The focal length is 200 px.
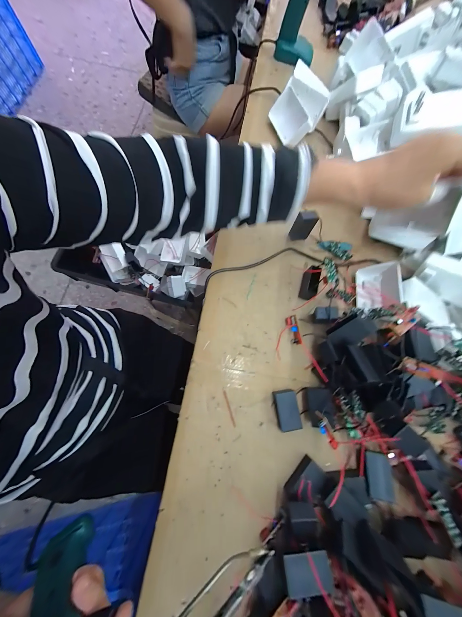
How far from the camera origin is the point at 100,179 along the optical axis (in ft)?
0.525

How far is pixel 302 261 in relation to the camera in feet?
1.128

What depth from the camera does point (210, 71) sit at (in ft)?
2.247

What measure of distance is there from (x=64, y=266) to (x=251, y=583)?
26.16 inches

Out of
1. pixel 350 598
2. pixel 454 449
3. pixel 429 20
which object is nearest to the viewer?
pixel 350 598

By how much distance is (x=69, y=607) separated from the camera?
164 mm

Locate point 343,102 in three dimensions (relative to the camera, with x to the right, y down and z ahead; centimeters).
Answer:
(23.0, -42.2, 40.8)

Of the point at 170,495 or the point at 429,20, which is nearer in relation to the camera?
the point at 170,495

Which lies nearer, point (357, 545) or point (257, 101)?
point (357, 545)

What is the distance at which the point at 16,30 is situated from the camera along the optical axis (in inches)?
49.22

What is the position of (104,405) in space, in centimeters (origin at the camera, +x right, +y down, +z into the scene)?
(-22.8, 17.4, 35.9)

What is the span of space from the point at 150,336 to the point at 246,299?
11.47 inches

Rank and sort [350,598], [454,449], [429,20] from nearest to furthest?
[350,598] < [454,449] < [429,20]

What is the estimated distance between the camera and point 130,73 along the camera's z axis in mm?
1660

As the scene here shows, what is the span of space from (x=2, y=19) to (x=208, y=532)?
2632 millimetres

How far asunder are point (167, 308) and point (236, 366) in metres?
0.846

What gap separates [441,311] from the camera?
32.4 centimetres

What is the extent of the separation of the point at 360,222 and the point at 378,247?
0.188ft

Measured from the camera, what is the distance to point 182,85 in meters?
0.693

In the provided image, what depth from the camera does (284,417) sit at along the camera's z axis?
26.3cm

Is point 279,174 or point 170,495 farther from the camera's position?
point 170,495

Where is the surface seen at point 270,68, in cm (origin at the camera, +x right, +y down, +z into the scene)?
(9.5, -57.5, 47.8)

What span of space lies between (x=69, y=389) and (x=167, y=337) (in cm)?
23.4
